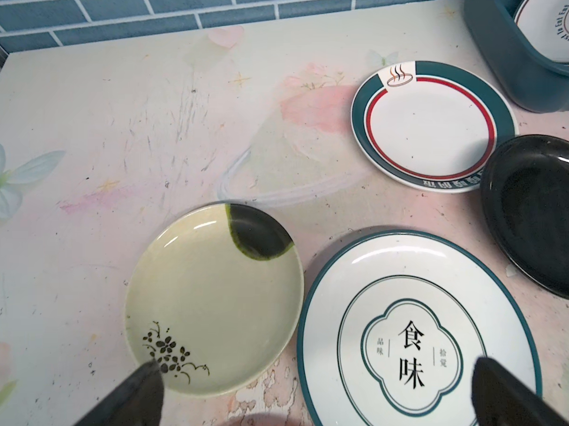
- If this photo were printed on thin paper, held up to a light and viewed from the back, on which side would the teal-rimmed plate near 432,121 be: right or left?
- Left.
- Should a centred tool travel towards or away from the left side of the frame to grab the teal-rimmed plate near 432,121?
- Away from.
